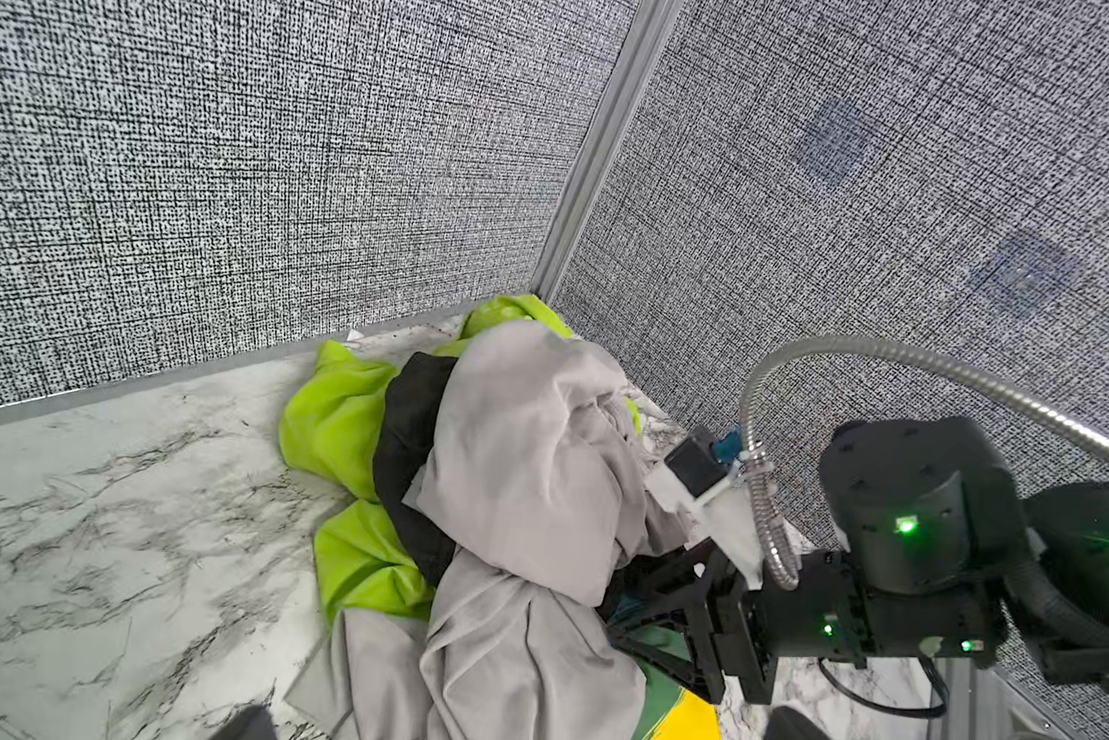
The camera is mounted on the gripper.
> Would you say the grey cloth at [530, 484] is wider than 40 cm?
Nope.
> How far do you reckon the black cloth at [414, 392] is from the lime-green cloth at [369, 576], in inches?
5.3 in.
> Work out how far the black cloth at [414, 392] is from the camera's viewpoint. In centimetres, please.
40.5 cm.
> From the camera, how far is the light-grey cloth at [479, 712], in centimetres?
33.5 cm.
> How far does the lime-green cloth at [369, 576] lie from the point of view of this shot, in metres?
0.378 m.
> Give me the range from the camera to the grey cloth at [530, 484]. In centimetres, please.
33.4 cm.
